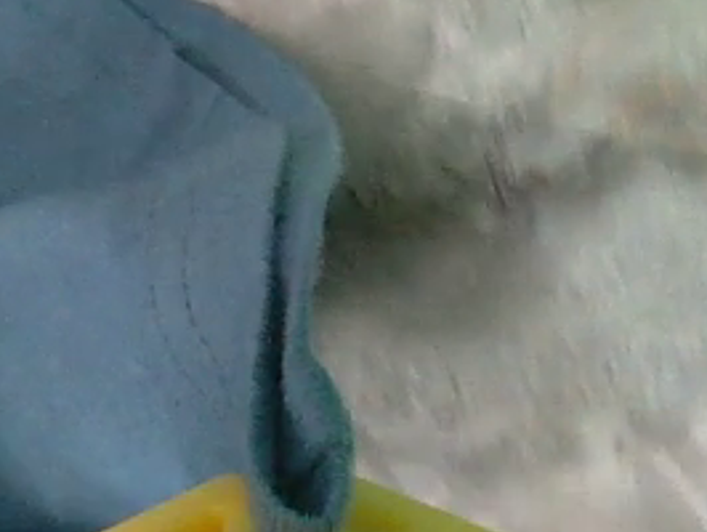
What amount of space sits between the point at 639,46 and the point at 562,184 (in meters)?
0.035

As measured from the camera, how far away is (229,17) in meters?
0.276

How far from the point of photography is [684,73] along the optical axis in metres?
0.227

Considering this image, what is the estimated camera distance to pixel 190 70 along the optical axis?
0.275 metres

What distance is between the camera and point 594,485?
0.245m

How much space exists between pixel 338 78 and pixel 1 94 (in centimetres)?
11.2

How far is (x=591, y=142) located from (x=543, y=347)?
0.048 m

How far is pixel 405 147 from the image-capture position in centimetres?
25.8

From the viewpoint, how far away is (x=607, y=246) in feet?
0.782

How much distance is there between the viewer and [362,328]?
0.268 meters

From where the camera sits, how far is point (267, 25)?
0.272m

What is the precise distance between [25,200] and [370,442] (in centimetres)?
12.3

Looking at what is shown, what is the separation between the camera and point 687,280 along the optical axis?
23.2 cm

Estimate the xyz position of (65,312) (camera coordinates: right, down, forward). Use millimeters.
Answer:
(-82, 13, 293)

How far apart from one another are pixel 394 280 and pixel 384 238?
0.011 metres

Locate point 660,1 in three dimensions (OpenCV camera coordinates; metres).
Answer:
(0.067, -0.058, 0.227)

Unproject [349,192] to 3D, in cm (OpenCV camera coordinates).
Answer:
(-0.1, -1.9, 26.5)

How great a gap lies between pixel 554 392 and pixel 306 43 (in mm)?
106
